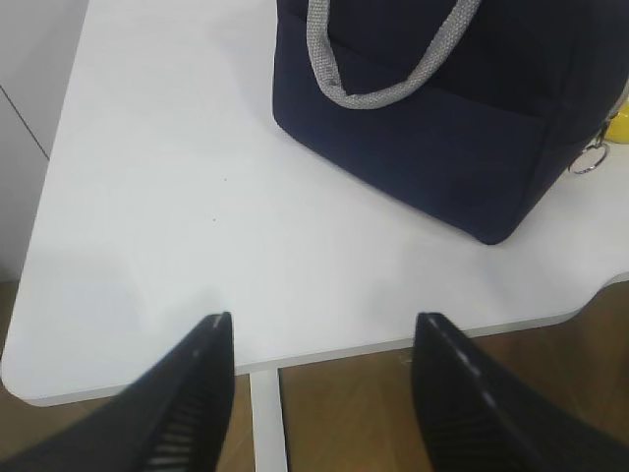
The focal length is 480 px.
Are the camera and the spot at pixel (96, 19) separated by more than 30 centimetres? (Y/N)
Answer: Y.
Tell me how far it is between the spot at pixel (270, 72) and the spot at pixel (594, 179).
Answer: Roughly 30.8 centimetres in a straight line.
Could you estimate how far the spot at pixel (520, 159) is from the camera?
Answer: Around 30.1 centimetres.
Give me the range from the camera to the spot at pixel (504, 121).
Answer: I'd estimate 28.9 centimetres.
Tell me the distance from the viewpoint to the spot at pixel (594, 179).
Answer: Depth: 39.2 centimetres.
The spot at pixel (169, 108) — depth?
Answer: Roughly 45.9 centimetres.
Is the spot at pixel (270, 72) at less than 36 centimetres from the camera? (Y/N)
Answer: N.
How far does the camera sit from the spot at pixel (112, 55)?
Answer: The spot at pixel (112, 55) sits about 51.2 centimetres away.
